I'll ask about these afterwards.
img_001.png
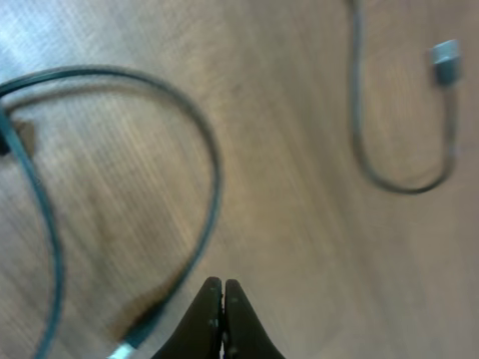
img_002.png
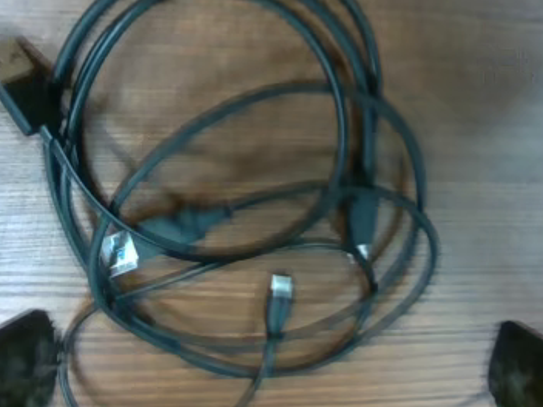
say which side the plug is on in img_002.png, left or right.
left

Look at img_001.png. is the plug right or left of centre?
right

